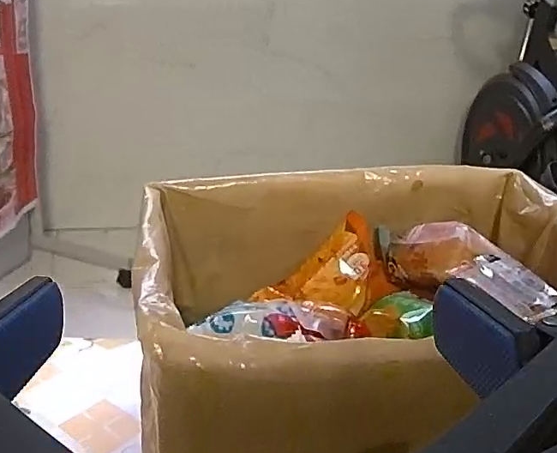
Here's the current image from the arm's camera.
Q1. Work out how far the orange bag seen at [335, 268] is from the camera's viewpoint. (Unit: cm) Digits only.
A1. 43

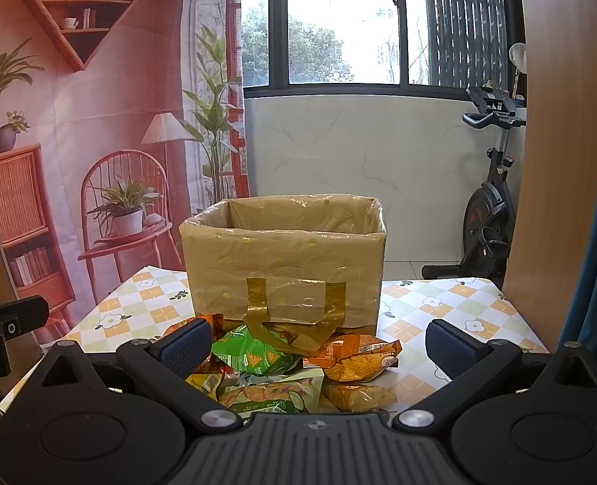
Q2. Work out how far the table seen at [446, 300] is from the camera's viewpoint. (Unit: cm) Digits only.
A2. 67

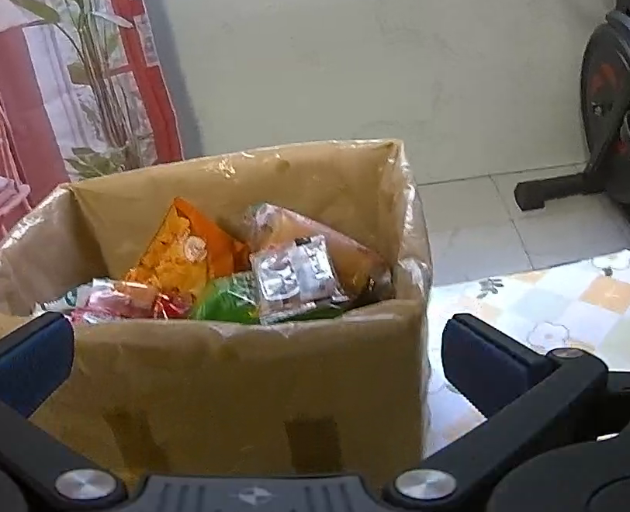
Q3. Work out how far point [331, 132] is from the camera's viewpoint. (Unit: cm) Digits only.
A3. 181

